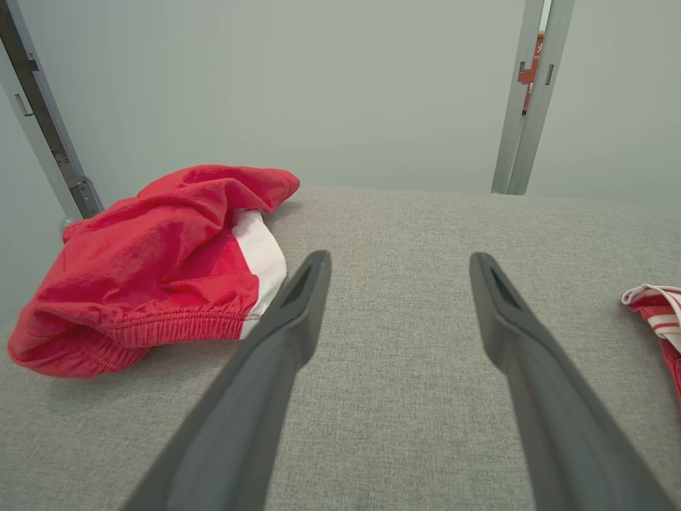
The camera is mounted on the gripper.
[request] I'm checking: point [613, 235] further than 20 centimeters from the camera?
[reply] Yes
[request] Next: point [412, 277] or point [536, 44], which is closer to the camera?
[reply] Point [412, 277]
[request] Looking at this photo, what's the depth of point [37, 383]?
[reply] 24.2 centimeters
